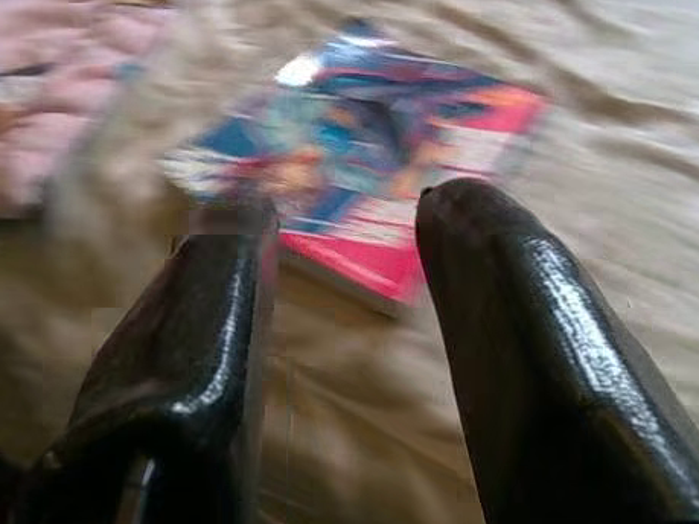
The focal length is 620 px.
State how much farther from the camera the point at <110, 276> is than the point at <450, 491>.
3.9 cm
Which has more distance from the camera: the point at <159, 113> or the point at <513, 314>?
the point at <159, 113>
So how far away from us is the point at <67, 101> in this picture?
31.6 cm
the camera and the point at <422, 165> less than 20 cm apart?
nope
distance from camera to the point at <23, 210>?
27.5 cm
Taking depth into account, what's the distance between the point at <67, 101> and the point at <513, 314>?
31.6 cm
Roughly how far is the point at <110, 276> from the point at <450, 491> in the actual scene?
17.5 cm
